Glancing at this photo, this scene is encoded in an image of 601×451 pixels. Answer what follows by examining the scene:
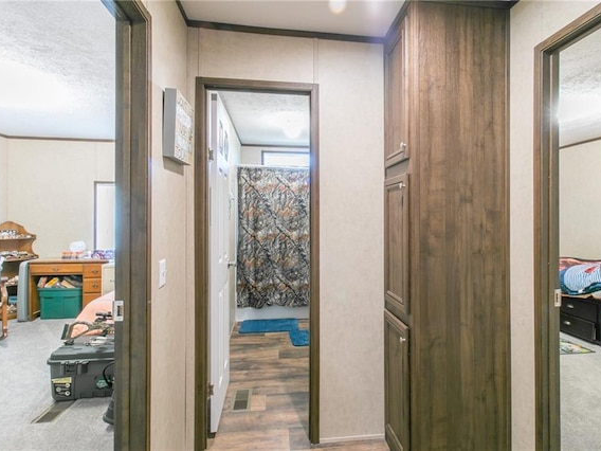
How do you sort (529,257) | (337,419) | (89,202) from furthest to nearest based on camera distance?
(337,419) → (529,257) → (89,202)

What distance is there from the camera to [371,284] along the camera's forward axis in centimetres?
215

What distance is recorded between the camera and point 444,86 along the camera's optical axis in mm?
1725

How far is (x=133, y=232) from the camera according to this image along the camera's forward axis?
1.32 m

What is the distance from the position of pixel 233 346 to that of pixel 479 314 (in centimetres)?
272

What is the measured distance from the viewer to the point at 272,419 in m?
2.34

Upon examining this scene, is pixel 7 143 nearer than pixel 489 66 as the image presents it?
Yes

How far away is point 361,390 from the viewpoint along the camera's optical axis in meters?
2.12

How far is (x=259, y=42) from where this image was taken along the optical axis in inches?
81.5

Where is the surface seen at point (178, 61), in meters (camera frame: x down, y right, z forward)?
(-0.88, -0.66, 1.81)

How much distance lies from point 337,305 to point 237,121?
8.94ft

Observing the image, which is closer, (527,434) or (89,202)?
(89,202)

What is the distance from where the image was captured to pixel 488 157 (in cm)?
177

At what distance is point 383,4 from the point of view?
1.80 meters

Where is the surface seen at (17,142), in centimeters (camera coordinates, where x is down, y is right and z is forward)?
(-26, -88, 106)

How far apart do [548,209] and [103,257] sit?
78.6 inches

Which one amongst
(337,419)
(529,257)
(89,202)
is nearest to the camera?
(89,202)

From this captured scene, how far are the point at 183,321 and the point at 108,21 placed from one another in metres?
1.49

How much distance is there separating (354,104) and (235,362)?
263 centimetres

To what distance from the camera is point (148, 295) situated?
53.1 inches

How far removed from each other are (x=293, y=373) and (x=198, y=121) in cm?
229

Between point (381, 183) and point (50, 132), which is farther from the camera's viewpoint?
point (381, 183)

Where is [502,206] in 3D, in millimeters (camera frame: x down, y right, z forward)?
(-101, 1097, 1766)
